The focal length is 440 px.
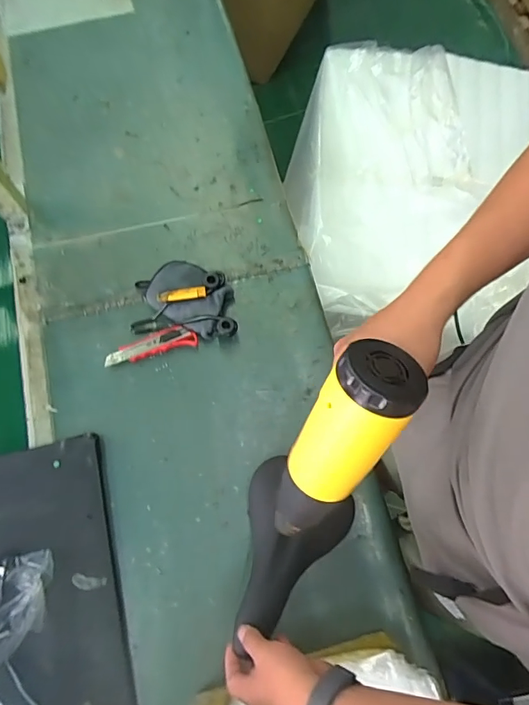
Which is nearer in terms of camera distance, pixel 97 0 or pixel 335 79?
pixel 97 0

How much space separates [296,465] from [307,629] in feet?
1.265

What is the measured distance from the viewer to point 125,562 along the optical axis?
674 millimetres

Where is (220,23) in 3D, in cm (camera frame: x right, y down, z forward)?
(-10.1, -75.8, 100.9)

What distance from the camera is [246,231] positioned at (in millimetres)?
857

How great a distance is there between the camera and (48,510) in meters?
0.681

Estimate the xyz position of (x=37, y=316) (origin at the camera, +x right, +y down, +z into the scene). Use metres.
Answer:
(-0.412, -0.066, 0.795)

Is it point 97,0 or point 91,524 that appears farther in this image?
point 97,0

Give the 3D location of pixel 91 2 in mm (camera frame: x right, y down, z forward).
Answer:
(-403, -816, 1019)

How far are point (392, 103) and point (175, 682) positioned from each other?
1.303 m

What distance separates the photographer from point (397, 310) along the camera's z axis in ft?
1.281

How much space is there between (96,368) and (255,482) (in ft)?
1.116

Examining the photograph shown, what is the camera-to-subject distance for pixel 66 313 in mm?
803

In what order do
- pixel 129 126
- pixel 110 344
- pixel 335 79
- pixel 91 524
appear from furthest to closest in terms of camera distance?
pixel 335 79
pixel 129 126
pixel 110 344
pixel 91 524

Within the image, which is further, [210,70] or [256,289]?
[210,70]

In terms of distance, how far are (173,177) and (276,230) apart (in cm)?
24.0

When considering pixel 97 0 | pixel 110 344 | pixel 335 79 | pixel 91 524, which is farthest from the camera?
pixel 335 79

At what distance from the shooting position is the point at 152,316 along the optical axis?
0.795 metres

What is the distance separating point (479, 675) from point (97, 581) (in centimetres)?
90.7

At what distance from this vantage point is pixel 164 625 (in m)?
0.646

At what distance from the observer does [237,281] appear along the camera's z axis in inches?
32.37

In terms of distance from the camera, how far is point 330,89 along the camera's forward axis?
44.77 inches

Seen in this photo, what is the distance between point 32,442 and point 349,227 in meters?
0.745
